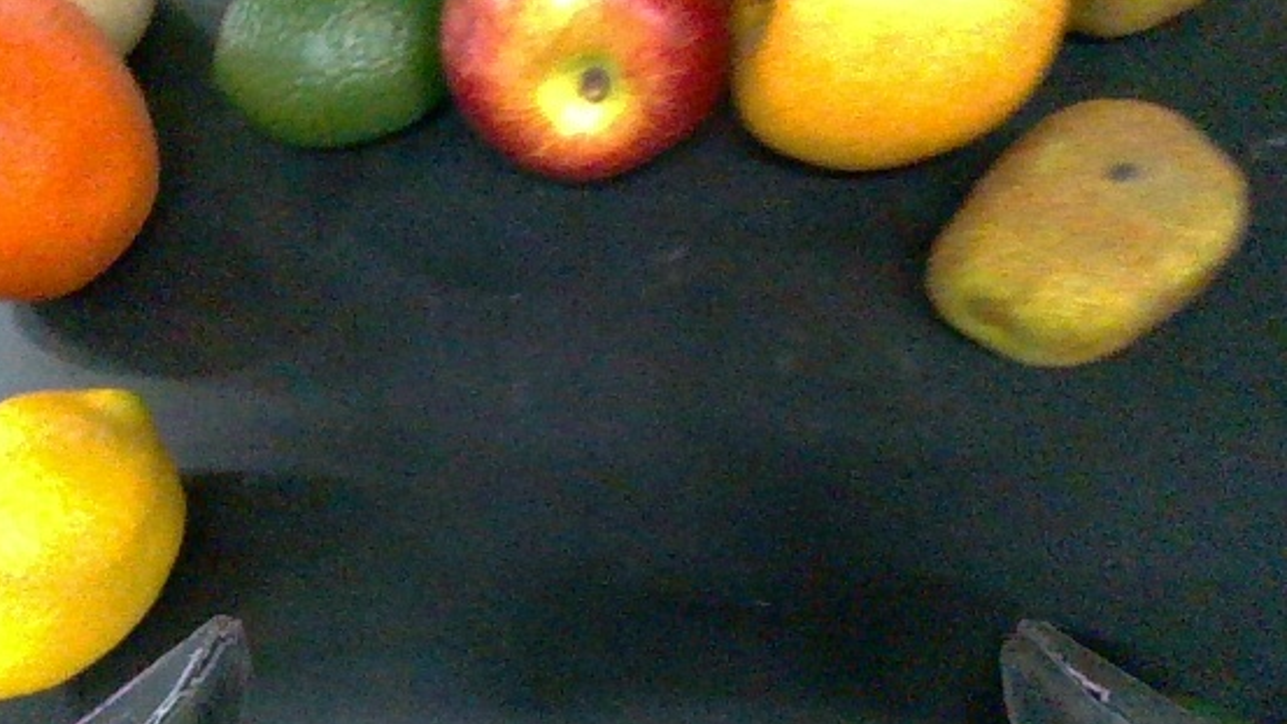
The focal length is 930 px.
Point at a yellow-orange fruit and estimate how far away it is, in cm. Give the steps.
Pixel: (894, 3)
Edges: (736, 24), (1064, 24)
Apparent span = 1064 - 736 = 328 px
Actual span ~ 7.8 cm
Depth = focal length * actual span / apparent span = 930 * 7.8 / 328 = 22.1 cm
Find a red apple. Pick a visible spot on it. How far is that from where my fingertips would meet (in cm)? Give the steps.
Where the fingertips would meet: pixel (615, 655), depth ~ 10.0 cm
Red apple: pixel (589, 19), depth ~ 22.9 cm
Forward = object depth - fingertip depth = 22.9 - 10.0 = 12.9 cm
Right of the fingertips ~ 0.4 cm
Down from the fingertips ~ -12.9 cm
Total distance = sqrt(forward**2 + right**2 + down**2) = sqrt(12.9**2 + 0.4**2 + (-12.9)**2) = 18.2 cm
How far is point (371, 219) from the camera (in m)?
0.287
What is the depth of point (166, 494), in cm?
23.5
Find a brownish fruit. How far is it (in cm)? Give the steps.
Pixel: (1092, 226)
Edges: (1000, 159), (1169, 313)
Apparent span = sqrt((1169 - 1000)**2 + (313 - 159)**2) = 229 px
Actual span ~ 5.2 cm
Depth = focal length * actual span / apparent span = 930 * 5.2 / 229 = 21.1 cm
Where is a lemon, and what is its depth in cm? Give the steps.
Pixel: (22, 548)
Edges: (16, 397), (30, 695)
Apparent span = sqrt((30 - 16)**2 + (695 - 397)**2) = 298 px
Actual span ~ 7.2 cm
Depth = focal length * actual span / apparent span = 930 * 7.2 / 298 = 22.5 cm
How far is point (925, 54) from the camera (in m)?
0.217
